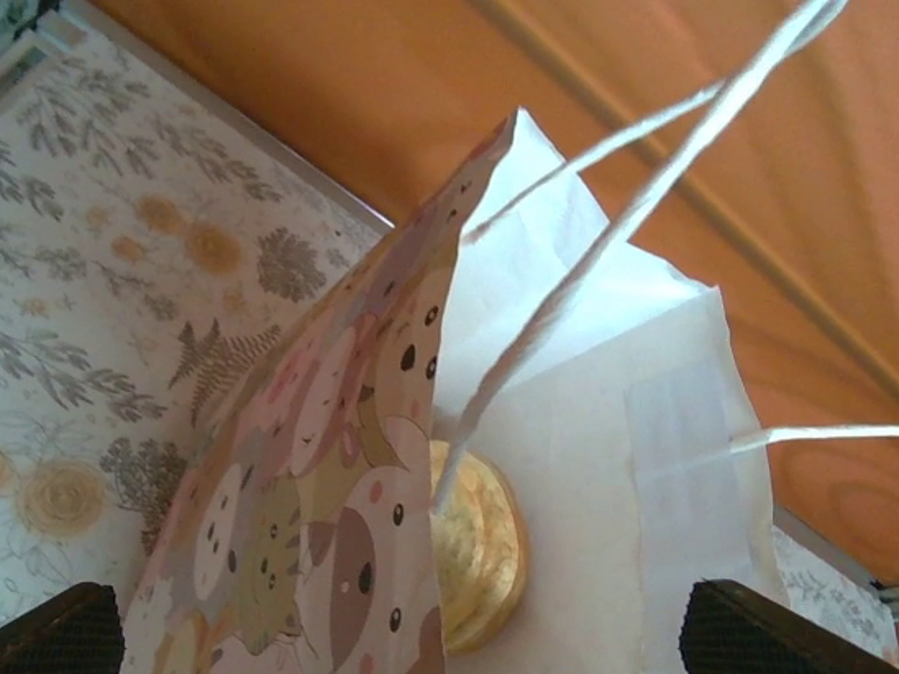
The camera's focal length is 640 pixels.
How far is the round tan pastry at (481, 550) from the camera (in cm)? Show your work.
Physical size ≈ 7.5 cm
Edges: (471, 454), (491, 637)
Apparent size = √((491 − 471)² + (637 − 454)²) = 184 px
Depth = focal length × physical size / apparent size = 640 × 7.5 / 184 = 26.1 cm
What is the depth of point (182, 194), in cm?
44.3
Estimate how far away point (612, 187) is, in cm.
51.2
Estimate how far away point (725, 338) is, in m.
0.231
